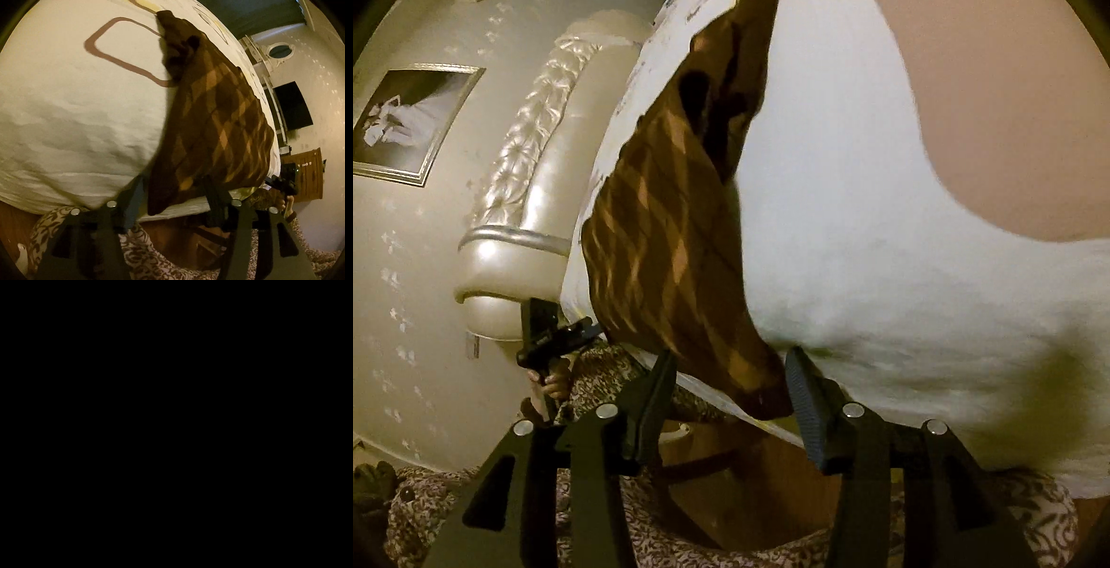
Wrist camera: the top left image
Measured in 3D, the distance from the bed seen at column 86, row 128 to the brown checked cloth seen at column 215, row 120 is 12.2 centimeters.
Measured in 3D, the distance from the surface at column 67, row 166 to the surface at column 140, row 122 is 6.2 centimeters.
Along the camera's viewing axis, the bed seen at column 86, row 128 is 6.9 centimeters out.
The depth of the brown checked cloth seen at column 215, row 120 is 13.6 centimeters.
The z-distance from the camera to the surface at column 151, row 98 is 10.5 centimeters.
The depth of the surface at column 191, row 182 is 11.7 centimeters.
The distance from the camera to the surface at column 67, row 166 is 6.3 centimeters.
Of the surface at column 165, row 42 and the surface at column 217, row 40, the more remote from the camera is the surface at column 217, row 40.
